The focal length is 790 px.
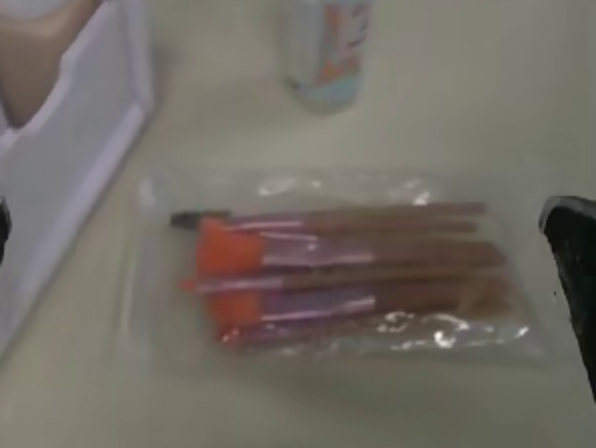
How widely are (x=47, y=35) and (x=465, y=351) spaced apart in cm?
17.9

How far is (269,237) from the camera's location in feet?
0.969

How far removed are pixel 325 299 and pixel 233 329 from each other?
3.4 cm

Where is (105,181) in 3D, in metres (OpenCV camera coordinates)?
(-0.076, -0.017, 0.303)

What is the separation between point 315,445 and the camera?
0.259 m

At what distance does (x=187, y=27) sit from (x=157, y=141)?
72 mm

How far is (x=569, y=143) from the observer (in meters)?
0.340

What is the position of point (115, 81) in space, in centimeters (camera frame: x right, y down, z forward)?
(-7.0, -5.5, 29.3)

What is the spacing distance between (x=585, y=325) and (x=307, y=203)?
219 mm

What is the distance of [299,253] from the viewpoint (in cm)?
29.2

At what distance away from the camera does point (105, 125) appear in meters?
0.295

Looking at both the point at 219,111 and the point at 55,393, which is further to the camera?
the point at 219,111

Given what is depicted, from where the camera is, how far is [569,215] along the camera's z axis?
9.7cm

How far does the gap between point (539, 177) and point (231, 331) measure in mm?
142

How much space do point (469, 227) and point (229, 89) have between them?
11.9 centimetres

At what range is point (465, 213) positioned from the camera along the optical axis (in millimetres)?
313

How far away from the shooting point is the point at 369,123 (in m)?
0.340

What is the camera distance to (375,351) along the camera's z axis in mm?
279

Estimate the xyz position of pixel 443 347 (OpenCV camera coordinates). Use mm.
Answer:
(49, 41, 281)
